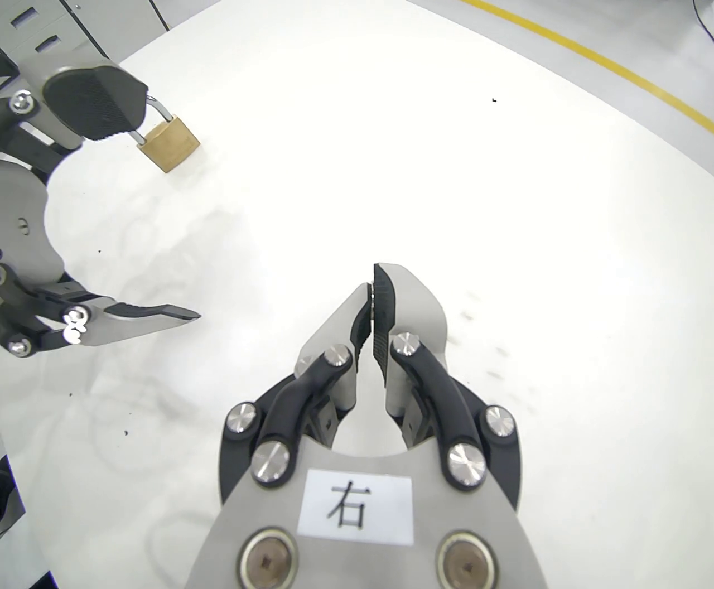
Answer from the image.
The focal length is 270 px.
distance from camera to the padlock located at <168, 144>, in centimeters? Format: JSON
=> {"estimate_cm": 23}
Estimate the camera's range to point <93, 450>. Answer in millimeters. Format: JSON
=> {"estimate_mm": 180}
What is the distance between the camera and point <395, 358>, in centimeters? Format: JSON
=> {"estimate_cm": 8}
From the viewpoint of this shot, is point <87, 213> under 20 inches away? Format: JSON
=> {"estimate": true}
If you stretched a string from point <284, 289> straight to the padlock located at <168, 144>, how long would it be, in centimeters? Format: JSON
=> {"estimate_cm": 18}
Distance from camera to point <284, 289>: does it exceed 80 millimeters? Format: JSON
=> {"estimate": true}
